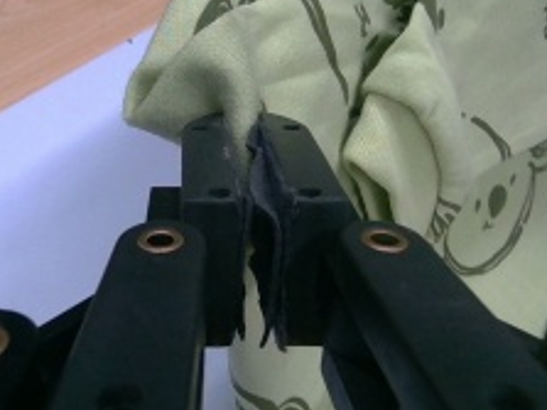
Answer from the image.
A straight line from the spot at [25, 158] to the green fabric at pixel [224, 72] would be 169 mm long.
Out of the green fabric at pixel [224, 72] and the spot at [207, 187], closest to the camera is the spot at [207, 187].
From where the picture was taken, the spot at [359, 60] is about 144 mm away.
The camera's distance to the spot at [25, 158] is greater than its distance to the spot at [388, 175] by 107 mm.
The depth of the spot at [401, 192] is 141 mm.
The depth of the spot at [356, 33] is 143 mm.
The straight-line distance between the spot at [369, 155] and the spot at [359, 60] is 28 mm.
The camera is separated from the spot at [369, 155] by 134 mm.
